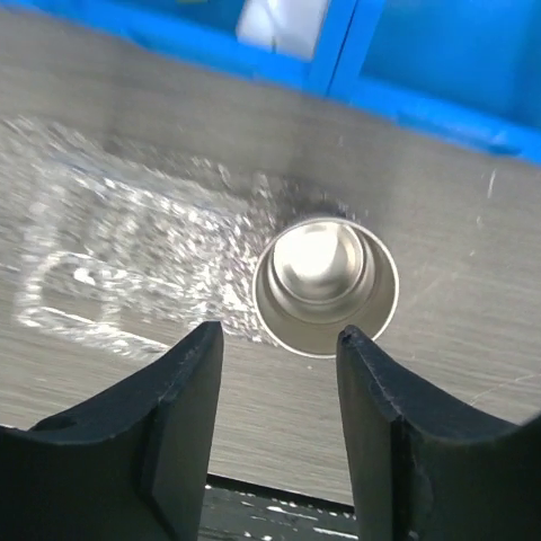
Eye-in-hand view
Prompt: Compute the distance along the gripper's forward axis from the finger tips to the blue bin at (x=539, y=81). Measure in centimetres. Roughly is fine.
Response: 21

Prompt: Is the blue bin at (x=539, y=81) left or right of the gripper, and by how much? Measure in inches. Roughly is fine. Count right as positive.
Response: +7

